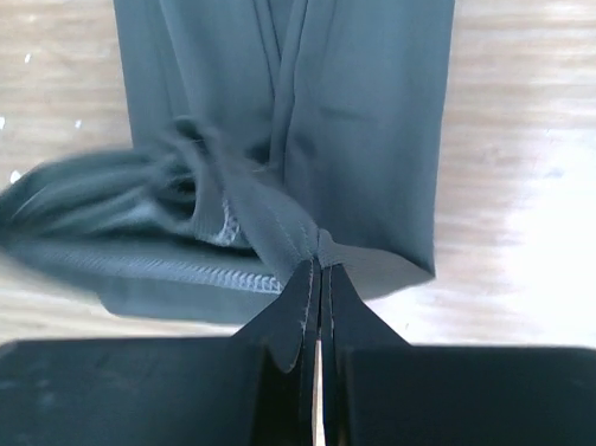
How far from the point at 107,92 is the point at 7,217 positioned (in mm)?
119

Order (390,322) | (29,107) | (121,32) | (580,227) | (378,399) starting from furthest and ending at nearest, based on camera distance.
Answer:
1. (29,107)
2. (121,32)
3. (390,322)
4. (580,227)
5. (378,399)

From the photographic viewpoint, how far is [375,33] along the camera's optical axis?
0.262m

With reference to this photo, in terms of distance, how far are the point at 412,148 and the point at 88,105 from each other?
0.729 ft

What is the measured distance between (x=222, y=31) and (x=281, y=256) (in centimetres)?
18.6

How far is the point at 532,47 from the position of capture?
24.3 cm

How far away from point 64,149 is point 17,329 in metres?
0.148

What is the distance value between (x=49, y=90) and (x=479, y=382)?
0.369 m

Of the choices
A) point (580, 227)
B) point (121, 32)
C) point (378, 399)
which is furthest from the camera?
point (121, 32)

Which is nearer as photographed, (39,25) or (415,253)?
(415,253)

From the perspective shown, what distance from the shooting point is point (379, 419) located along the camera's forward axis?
0.031 metres

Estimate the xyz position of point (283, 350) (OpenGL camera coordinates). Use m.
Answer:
(-0.002, -0.021, -0.078)

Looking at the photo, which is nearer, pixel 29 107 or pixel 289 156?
pixel 289 156

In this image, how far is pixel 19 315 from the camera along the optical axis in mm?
369

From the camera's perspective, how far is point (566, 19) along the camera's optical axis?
9.28 inches

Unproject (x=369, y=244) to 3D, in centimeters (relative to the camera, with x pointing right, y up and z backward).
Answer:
(4.3, -1.3, -27.7)

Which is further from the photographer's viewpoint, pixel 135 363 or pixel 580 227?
pixel 580 227

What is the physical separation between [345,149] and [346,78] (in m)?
0.041

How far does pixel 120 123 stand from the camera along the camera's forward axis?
1.053 feet

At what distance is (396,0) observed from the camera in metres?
0.256

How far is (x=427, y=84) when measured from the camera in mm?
257

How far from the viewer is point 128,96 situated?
0.314m

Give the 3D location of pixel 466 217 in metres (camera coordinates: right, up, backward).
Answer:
(0.099, 0.003, -0.265)
